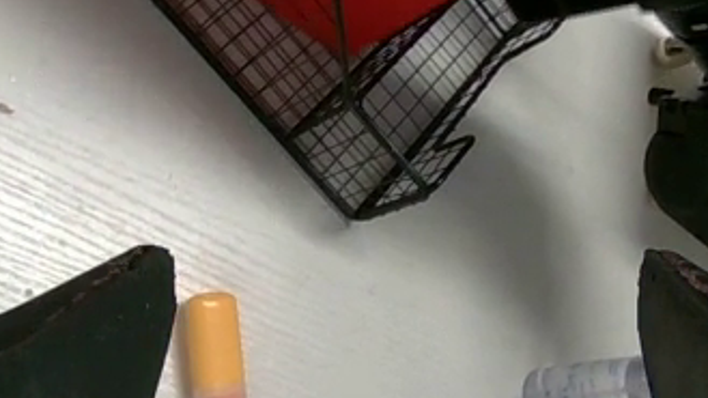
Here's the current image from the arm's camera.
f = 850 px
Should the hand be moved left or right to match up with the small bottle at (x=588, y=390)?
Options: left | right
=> right
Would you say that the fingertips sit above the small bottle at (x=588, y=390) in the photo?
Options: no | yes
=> yes
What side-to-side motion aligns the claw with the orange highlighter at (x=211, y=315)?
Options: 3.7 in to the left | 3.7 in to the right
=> 3.7 in to the left
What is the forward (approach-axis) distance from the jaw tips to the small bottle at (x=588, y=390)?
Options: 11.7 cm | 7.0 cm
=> 11.7 cm
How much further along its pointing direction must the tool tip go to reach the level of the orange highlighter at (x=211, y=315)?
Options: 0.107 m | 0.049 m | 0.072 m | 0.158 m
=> 0.107 m
